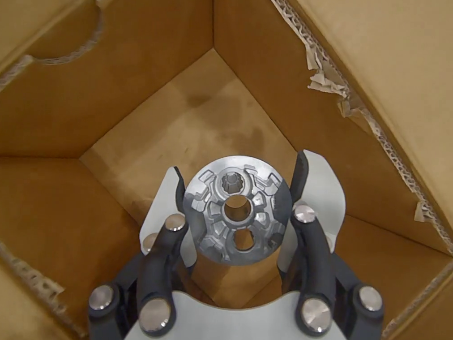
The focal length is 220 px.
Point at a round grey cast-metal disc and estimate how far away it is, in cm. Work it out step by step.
Position in the image: (247, 176)
Endpoints: (223, 157), (256, 261)
Apparent size = sqrt((256 - 223)^2 + (261 - 157)^2) = 109 px
Actual size: about 6.0 cm
Depth = focal length * actual size / apparent size = 220 * 6.0 / 109 = 12.1 cm
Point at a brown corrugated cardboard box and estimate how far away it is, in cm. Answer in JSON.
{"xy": [126, 51], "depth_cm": 16.4}
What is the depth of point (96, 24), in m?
0.126
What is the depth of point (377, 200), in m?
0.206
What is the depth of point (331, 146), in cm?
20.8
